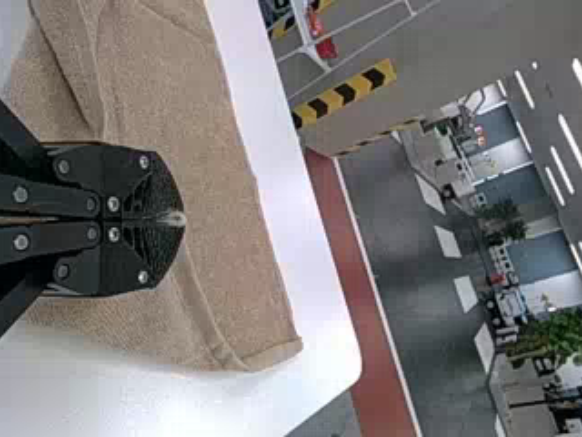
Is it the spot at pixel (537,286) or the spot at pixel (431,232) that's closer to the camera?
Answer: The spot at pixel (431,232)
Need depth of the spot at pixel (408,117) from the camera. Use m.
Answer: Around 2.78 m
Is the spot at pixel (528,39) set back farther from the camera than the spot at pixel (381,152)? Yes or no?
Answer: No
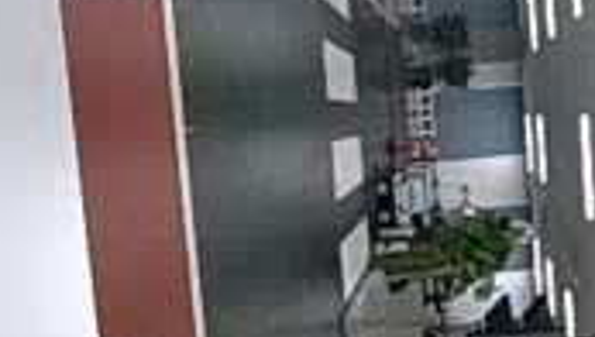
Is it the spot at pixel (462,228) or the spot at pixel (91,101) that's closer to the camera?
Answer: The spot at pixel (91,101)
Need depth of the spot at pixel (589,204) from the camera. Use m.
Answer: Around 8.13 m
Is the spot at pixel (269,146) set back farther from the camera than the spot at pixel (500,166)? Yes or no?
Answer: No
